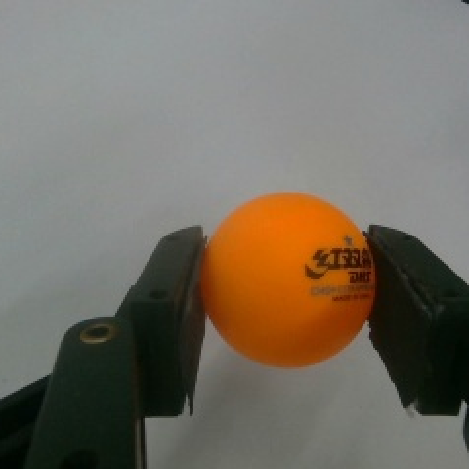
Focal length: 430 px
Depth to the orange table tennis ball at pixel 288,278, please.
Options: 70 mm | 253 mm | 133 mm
70 mm
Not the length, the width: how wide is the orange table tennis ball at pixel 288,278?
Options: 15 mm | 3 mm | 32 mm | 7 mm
32 mm
